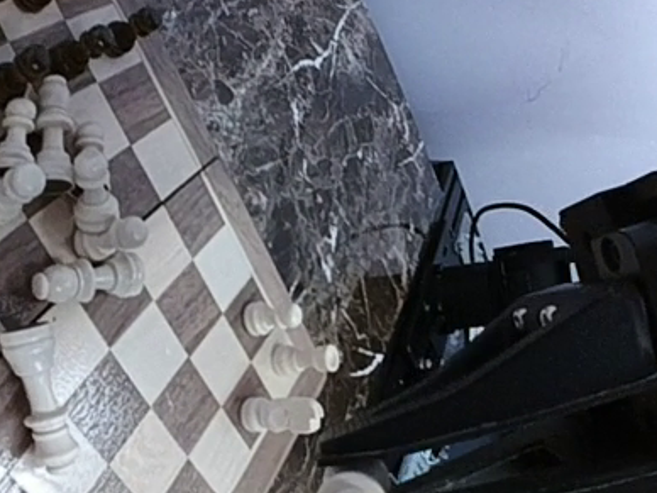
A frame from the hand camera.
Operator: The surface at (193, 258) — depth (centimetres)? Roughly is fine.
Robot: 25 centimetres
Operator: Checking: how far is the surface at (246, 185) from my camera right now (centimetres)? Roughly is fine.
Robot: 34 centimetres
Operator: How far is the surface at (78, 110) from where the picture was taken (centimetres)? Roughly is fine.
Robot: 21 centimetres
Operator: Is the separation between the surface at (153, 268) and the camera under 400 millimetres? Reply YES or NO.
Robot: YES
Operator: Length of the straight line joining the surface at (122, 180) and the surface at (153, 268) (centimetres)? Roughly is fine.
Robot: 4 centimetres
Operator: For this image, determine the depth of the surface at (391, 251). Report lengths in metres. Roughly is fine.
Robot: 0.51 metres
